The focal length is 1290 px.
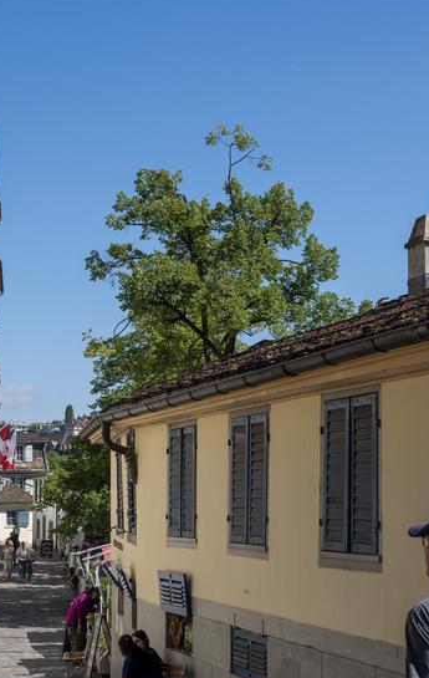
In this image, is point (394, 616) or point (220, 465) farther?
point (220, 465)

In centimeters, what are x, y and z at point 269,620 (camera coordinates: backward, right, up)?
(-1341, 57, -294)

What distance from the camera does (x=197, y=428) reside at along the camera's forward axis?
1638cm

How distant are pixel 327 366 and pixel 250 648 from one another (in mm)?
4231

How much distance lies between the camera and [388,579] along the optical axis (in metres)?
10.5

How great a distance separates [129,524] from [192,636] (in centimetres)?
444

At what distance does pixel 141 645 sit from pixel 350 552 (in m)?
5.48

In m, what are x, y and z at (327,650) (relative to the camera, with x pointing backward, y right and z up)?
(-11.77, 1.04, -2.86)

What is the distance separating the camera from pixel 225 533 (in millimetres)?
15054

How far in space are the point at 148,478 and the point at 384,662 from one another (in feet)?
28.8

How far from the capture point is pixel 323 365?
11.1 m

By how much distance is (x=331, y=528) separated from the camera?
1175 centimetres

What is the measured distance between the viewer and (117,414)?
1939 cm

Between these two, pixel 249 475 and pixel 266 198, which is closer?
pixel 249 475

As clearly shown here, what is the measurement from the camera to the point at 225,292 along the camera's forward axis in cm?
3186

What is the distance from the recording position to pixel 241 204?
33387 millimetres

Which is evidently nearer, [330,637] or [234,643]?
[330,637]

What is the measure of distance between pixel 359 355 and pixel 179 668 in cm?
756

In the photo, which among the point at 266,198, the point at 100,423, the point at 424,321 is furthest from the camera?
the point at 266,198

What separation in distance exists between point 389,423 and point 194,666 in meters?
6.85

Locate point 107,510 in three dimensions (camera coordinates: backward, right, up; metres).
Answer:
(-42.99, -3.57, -5.73)

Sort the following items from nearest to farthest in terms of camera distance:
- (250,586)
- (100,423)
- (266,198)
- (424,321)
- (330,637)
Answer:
(424,321) < (330,637) < (250,586) < (100,423) < (266,198)

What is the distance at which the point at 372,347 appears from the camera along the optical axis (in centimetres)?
1001
